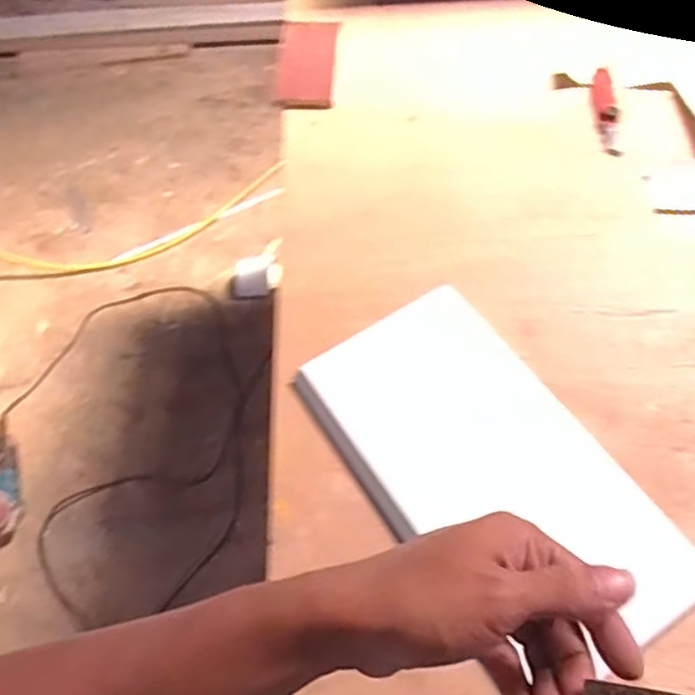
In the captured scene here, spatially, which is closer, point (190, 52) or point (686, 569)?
point (686, 569)

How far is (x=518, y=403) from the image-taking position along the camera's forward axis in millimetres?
673

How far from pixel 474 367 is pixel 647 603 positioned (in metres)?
0.27

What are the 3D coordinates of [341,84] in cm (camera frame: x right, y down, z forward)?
(-0.9, -39.0, 98.2)

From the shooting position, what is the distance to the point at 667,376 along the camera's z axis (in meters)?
0.69

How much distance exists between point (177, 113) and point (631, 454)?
6.551 ft

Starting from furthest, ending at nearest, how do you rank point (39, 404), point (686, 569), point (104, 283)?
point (104, 283)
point (39, 404)
point (686, 569)

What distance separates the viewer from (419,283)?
2.632ft

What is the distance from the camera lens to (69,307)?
71.03 inches

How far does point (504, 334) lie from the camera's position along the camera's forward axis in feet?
2.39

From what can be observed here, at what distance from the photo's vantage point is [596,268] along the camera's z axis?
0.79m

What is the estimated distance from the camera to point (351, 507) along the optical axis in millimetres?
633

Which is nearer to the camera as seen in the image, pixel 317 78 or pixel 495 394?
pixel 495 394

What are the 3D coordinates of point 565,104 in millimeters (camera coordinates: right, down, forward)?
(309, -344, 939)

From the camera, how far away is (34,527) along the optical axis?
4.803ft

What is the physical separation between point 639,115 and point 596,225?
204 millimetres

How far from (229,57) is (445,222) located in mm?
1712

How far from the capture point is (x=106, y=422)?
163.7 centimetres

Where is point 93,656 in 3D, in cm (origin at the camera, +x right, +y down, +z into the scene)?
(-11.5, 14.0, 30.0)

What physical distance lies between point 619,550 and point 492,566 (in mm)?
361

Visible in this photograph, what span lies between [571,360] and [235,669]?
1.715 ft

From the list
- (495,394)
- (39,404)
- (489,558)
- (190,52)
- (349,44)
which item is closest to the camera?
(489,558)
